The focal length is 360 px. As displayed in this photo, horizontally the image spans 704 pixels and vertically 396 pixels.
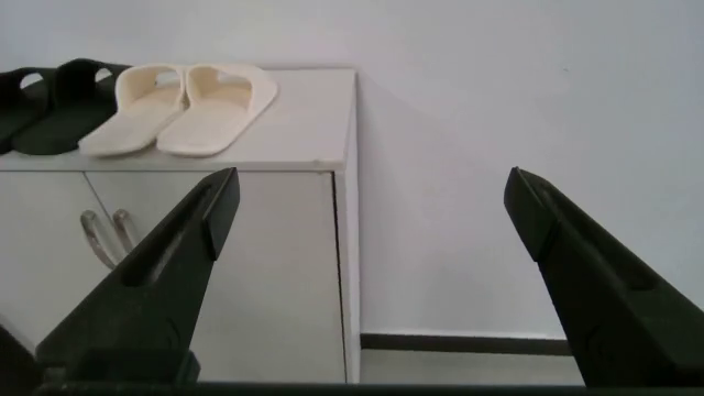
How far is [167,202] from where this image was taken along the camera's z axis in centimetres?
33.9

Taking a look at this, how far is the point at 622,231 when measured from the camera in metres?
0.603

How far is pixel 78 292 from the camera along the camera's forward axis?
459 mm

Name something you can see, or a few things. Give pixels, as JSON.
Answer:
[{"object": "cream slippers", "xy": [180, 108]}]
